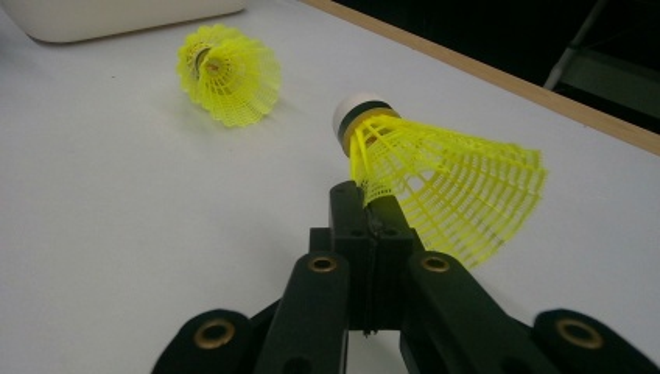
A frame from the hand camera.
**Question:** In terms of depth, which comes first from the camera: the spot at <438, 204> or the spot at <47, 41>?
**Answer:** the spot at <438, 204>

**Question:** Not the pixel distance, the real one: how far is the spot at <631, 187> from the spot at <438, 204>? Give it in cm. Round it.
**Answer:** about 22 centimeters

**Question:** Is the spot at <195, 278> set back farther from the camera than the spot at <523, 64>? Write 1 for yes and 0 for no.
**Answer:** 0

